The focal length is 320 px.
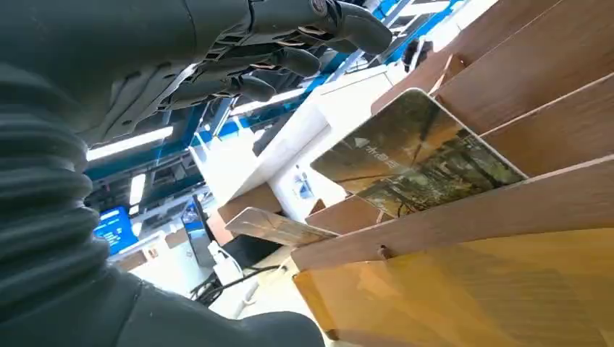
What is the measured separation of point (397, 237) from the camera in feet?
0.348

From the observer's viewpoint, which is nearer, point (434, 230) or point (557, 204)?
point (557, 204)

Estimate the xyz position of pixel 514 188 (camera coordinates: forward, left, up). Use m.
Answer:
(0.073, -0.049, -0.003)

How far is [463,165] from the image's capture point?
7.6 cm

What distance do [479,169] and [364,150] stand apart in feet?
0.091

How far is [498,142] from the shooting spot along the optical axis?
9.2 cm

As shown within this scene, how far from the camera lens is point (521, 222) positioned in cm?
7.4

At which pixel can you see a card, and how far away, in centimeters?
(420, 152), 7.7 centimeters

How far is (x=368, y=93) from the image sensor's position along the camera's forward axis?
0.428 meters

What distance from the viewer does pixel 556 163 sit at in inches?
3.27

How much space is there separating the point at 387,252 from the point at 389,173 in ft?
0.123

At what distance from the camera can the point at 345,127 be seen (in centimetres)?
39.5

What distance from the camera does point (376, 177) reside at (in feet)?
0.297

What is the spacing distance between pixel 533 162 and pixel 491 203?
0.072 ft

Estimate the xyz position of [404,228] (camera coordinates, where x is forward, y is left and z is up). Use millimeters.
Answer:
(102, -32, -17)

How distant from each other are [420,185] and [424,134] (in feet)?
0.065
